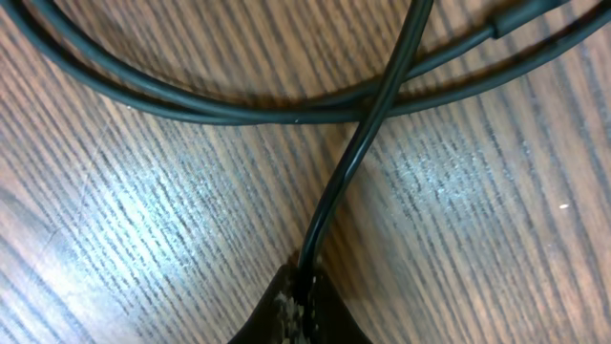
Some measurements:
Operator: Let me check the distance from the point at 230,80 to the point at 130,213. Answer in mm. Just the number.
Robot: 51
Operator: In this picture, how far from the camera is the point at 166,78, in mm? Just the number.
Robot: 85
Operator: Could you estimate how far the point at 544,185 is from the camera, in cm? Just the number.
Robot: 8.9
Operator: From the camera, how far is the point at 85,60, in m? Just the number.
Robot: 0.085
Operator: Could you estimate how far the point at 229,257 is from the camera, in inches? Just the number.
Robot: 3.8
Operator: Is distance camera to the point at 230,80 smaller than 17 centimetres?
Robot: yes
